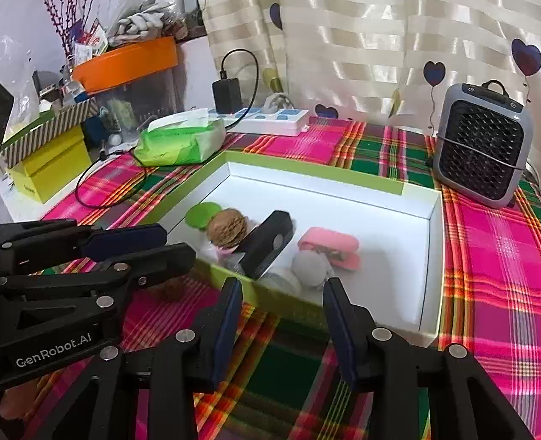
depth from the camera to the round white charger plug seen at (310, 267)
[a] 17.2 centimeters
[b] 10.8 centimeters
[a]
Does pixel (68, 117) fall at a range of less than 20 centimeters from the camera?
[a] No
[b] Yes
[a]
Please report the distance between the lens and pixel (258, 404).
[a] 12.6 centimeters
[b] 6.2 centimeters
[a]
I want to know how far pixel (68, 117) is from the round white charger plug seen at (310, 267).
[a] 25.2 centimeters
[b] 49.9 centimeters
[b]
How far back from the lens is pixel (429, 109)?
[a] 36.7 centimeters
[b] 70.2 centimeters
[a]
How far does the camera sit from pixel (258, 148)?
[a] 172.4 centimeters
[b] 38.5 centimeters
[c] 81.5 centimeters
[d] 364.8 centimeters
[b]
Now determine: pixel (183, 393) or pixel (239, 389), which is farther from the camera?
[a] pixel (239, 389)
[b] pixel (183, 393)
[a]
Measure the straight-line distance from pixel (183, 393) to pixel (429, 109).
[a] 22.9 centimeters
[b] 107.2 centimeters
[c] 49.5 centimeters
[c]
